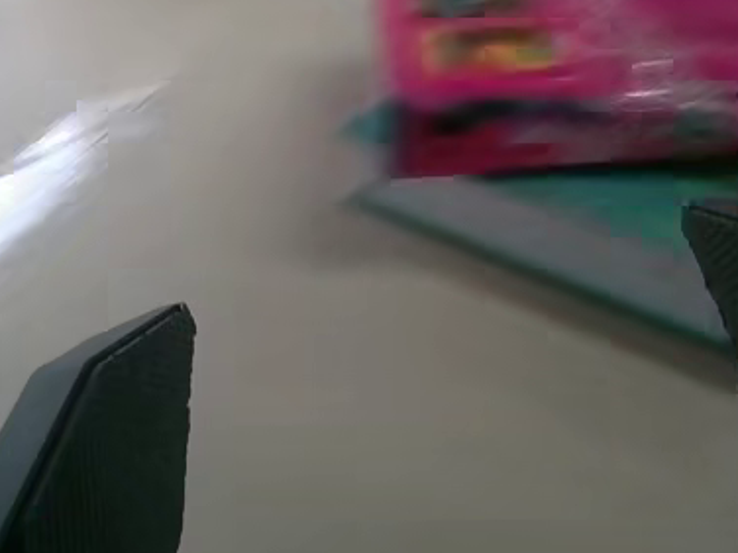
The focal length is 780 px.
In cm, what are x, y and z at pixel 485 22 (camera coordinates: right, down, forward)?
(4.7, -10.2, 30.5)

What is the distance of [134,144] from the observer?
1.149 feet

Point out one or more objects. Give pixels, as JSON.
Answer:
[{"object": "pink book", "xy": [674, 12]}]

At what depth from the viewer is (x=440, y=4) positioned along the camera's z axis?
319 millimetres

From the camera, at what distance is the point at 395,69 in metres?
0.285

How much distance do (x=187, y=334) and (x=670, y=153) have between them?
0.722ft

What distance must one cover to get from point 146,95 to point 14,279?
14.9 cm

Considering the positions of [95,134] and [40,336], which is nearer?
[40,336]

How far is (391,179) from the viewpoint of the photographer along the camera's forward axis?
293mm

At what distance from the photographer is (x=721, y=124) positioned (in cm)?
26.5

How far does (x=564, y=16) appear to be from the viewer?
0.306 m

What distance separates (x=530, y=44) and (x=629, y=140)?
0.177 ft

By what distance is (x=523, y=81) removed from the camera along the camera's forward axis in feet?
0.892

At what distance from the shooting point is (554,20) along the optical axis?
303 mm

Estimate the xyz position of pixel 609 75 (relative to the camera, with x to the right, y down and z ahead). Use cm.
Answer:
(8.5, -7.2, 27.2)

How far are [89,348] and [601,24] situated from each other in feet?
0.881
